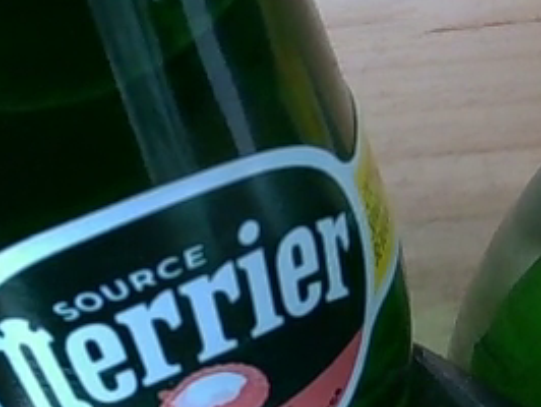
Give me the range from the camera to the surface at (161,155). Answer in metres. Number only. 0.077
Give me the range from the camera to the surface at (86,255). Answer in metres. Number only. 0.078
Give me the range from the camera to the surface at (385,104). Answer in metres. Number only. 0.231
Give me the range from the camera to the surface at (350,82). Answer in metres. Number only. 0.235
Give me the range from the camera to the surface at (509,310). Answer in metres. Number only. 0.120
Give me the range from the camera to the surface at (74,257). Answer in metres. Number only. 0.078
